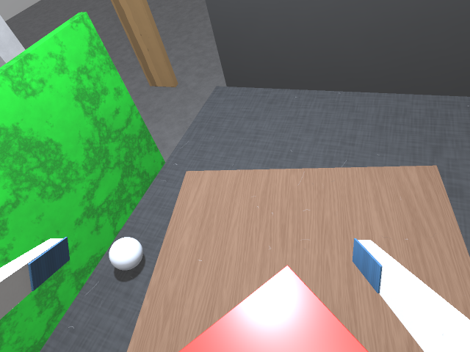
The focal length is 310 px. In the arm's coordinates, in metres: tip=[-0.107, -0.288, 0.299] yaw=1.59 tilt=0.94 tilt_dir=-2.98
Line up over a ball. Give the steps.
Ball: pixel (125, 253)
Where the gripper would land if it went straight down: below the picture
Gap right in the picture ≈ -0.162 m
Gap up in the picture ≈ 0.117 m
Picture right, in the arm's axes = (cos(yaw), sin(yaw)) = (cos(1.59), sin(1.59)) = (-0.019, 1.000)
Picture up, in the arm's axes = (-sin(yaw), cos(yaw)) = (-1.000, -0.019)
Move = gap right × picture right + gap up × picture up = -0.162 × (-0.019, 1.000) + 0.117 × (-1.000, -0.019) = (-0.114, -0.164) m
Goal = tip + move = (-0.107, -0.288) + (-0.114, -0.164) = (-0.221, -0.452) m
Length of the move = √((-0.114)² + (-0.164)²) = 0.200 m
Already lined up (within 0.02 m)? 0.200 ≥ 0.02, so no
